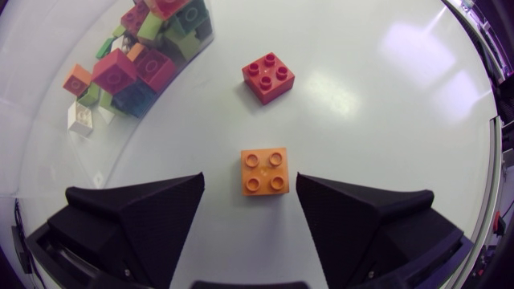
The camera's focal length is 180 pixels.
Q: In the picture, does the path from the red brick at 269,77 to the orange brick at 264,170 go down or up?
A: down
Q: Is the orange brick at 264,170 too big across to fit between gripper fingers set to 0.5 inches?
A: yes
